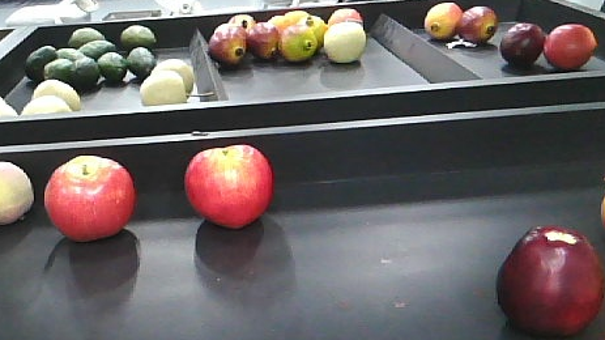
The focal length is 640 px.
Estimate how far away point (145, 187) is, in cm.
83.6
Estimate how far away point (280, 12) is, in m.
1.540
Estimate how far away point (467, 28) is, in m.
1.369
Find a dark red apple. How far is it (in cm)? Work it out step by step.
Location: (552, 279)
Edges: (550, 226), (550, 335)
Apparent size = 335 − 226 = 109 px
True size ≈ 8.5 cm
Distance from the camera = focal length × true size ÷ apparent size = 640 × 8.5 ÷ 109 = 49.9 cm
